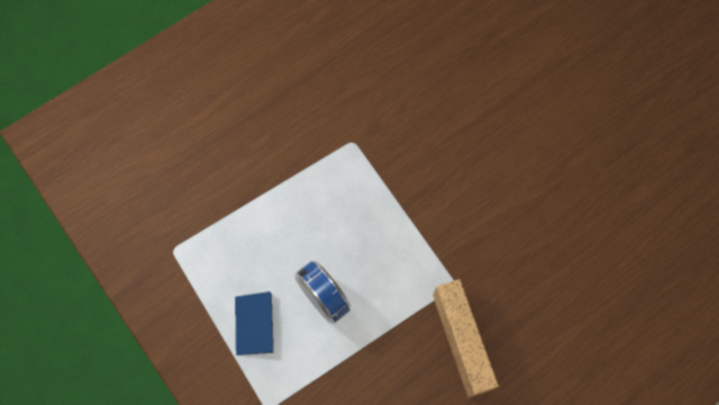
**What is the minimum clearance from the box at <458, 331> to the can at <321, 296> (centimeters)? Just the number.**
11.6

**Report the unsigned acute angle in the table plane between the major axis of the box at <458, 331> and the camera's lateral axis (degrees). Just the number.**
73

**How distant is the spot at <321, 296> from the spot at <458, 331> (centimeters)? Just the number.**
18.4

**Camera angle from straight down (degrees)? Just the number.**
19

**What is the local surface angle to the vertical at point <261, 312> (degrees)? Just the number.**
71

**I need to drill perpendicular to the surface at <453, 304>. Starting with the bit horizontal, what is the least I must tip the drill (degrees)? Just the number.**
90

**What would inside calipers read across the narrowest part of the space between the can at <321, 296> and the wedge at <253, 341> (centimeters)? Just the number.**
3.9

